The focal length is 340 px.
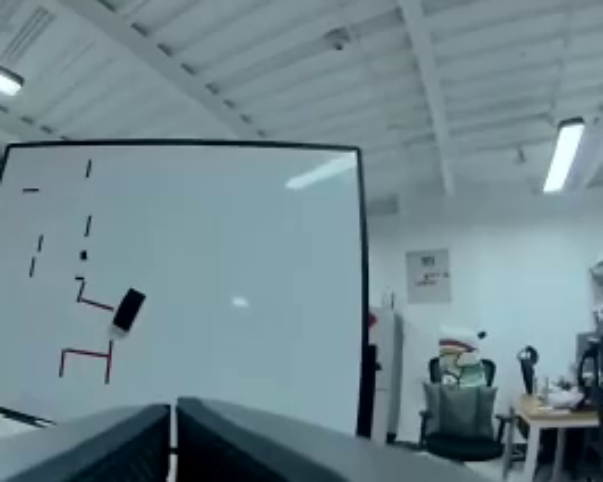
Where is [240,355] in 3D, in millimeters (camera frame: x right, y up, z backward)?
(-145, -297, -859)

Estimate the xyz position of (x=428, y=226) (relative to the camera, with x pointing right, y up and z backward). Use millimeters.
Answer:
(1503, 166, -4230)

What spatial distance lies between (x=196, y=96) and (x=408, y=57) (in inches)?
60.48

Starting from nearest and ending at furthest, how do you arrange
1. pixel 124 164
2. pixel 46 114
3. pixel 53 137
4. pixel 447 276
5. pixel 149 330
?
pixel 149 330 < pixel 124 164 < pixel 46 114 < pixel 53 137 < pixel 447 276

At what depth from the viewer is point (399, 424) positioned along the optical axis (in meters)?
3.78

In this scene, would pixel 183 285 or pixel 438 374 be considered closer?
pixel 183 285

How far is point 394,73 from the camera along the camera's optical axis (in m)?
2.51

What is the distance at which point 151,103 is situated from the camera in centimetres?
256.3

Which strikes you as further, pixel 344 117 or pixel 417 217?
pixel 417 217

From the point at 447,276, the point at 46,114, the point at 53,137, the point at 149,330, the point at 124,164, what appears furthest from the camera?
the point at 447,276

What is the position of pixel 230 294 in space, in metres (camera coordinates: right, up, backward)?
(-0.180, -0.143, -0.897)

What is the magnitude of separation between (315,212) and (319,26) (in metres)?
1.62

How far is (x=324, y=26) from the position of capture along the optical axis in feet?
6.64

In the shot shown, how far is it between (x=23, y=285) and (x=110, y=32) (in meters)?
1.65

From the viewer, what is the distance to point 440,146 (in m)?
3.22

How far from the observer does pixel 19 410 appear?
682 millimetres

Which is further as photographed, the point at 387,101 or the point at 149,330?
the point at 387,101

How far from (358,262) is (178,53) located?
1987 mm

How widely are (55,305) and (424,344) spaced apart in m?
3.87

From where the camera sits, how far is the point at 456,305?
3898 millimetres

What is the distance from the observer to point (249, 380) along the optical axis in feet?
2.78

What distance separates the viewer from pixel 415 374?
3876 mm

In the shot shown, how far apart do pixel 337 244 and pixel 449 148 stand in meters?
2.73
